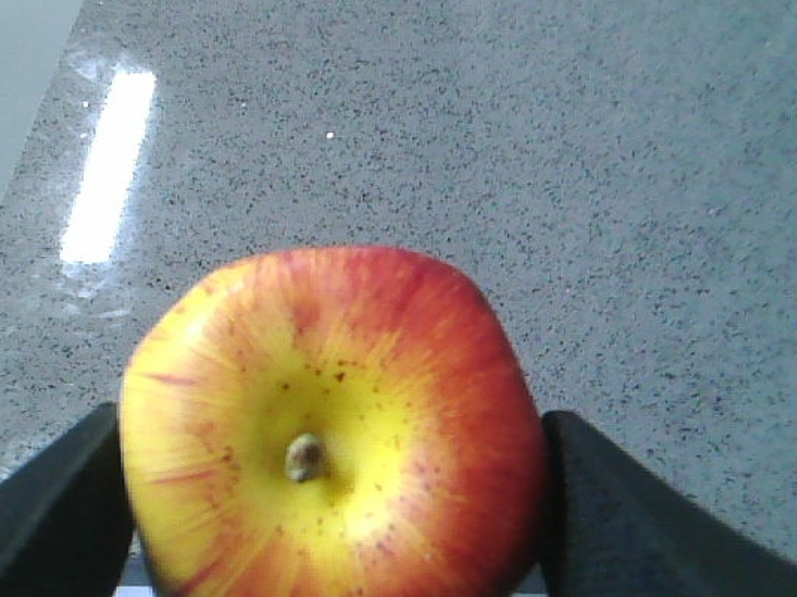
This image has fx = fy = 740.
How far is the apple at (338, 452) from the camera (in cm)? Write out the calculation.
Real span ≈ 6.0 cm
Endpoints: (123, 452), (545, 452)
Span in pixels = 545 - 123 = 422 px
Distance from the camera = focal length · real span / span in pixels = 740 · 6.0 / 422 = 10.5 cm
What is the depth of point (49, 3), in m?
2.12
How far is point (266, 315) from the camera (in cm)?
10.6
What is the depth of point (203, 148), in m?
0.44
